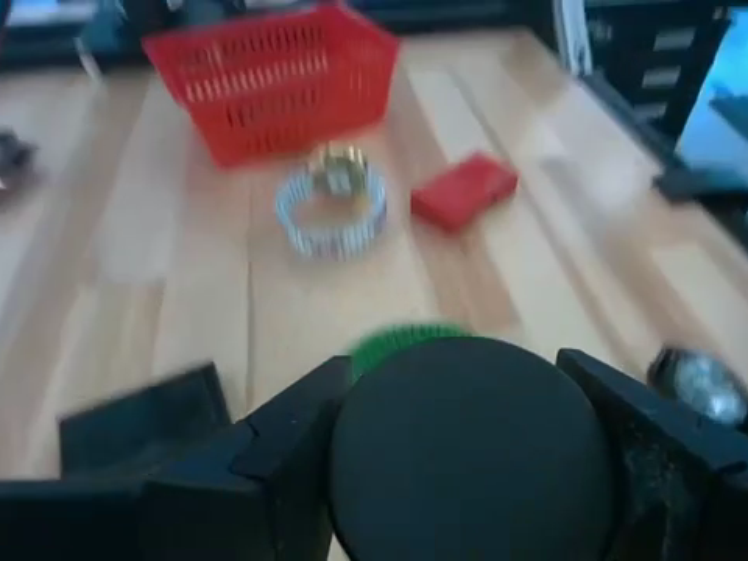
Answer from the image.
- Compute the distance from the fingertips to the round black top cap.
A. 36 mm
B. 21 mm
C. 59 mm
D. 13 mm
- A. 36 mm
